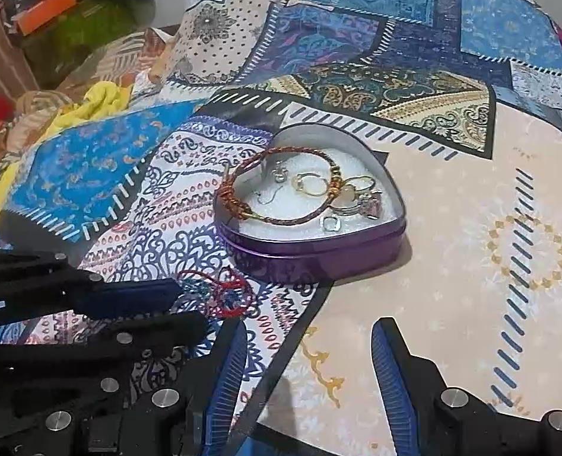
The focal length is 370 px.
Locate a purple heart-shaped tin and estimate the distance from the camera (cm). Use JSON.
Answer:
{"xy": [311, 256], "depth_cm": 17.7}

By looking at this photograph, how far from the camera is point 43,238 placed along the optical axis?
0.788 ft

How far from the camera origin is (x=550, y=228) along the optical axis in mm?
186

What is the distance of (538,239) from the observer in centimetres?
18.3

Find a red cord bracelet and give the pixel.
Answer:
(228, 289)

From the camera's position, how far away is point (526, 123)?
251 millimetres

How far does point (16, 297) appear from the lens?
133 mm

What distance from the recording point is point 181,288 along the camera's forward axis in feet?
0.616

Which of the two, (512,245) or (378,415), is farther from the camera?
(512,245)

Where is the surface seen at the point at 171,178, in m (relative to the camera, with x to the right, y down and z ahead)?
(-0.082, -0.037, 0.267)

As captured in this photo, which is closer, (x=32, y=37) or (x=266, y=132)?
(x=266, y=132)

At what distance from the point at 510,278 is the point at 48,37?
1845 mm

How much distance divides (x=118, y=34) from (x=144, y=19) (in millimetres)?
176

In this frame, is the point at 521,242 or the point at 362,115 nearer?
the point at 521,242

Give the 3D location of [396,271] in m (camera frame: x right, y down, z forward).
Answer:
(0.061, 0.023, 0.188)

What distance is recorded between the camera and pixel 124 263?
0.213 metres

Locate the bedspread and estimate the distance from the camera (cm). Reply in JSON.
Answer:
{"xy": [524, 250], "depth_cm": 18.2}

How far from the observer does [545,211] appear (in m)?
0.194

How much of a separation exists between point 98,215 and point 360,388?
227 millimetres

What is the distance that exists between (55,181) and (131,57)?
33.56 inches
